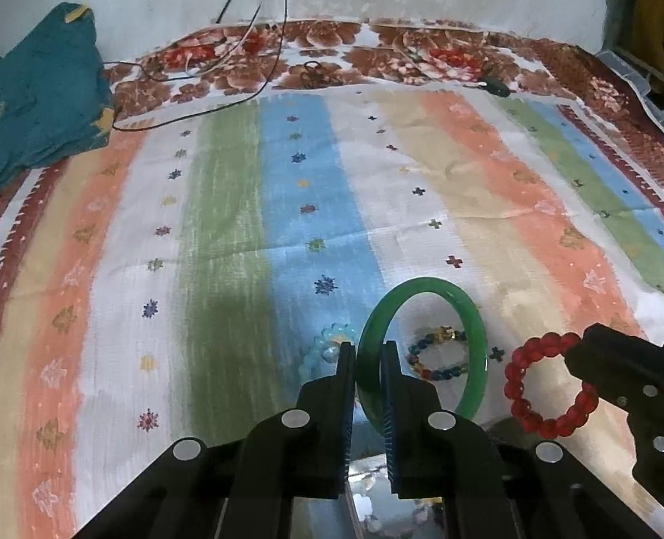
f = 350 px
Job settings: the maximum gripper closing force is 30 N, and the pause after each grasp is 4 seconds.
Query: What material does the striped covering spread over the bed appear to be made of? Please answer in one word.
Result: Fabric
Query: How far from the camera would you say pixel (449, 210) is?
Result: 420 mm
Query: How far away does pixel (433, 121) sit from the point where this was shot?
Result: 576 mm
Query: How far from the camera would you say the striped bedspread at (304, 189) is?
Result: 449 mm
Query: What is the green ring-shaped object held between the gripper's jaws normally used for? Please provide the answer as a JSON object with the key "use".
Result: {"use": "worn on the wrist as jewellery"}
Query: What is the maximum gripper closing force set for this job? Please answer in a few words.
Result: 30 N
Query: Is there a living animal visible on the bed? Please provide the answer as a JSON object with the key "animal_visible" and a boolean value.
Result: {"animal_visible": false}
